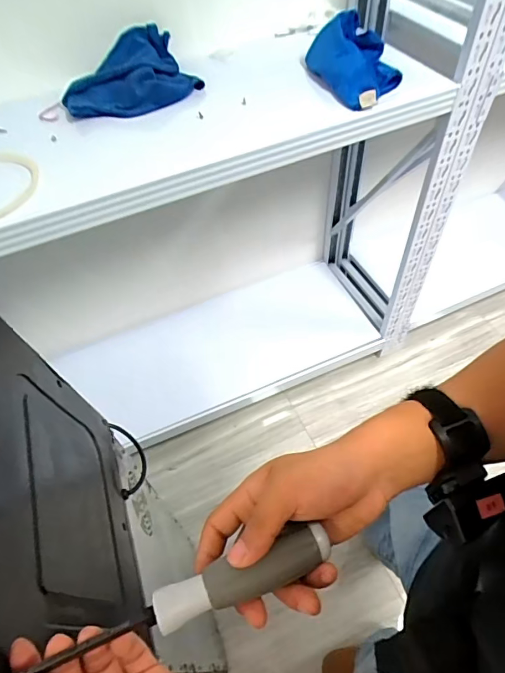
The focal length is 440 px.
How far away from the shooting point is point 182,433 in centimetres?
138.3

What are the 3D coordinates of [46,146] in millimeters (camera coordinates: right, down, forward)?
(-402, -370, 862)

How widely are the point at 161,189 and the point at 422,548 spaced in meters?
0.657

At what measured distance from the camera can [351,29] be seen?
0.853 metres

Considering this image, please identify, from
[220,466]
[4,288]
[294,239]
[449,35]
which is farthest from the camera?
[294,239]

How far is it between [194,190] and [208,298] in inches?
33.30

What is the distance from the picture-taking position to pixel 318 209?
1418 mm

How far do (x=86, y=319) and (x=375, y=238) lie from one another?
1021mm

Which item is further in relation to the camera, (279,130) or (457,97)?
(279,130)

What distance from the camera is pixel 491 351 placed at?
0.364 m

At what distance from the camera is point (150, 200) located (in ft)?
2.400

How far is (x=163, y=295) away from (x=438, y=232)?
864 mm

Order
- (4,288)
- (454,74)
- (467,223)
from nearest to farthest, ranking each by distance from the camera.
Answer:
1. (454,74)
2. (4,288)
3. (467,223)

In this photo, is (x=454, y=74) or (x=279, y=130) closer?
(x=454, y=74)

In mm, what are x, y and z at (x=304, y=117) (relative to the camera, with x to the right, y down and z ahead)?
(136, -578, 1164)

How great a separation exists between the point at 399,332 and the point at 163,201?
998 millimetres

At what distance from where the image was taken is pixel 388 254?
5.339ft

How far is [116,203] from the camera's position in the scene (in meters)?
0.706

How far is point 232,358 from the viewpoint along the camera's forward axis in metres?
1.671

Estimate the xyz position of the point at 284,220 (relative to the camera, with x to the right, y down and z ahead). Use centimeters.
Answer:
(10.3, -37.0, 141.1)

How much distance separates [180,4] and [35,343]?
983 mm

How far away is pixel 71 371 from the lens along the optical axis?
55.95 inches

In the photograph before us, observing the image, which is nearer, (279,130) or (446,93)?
(446,93)
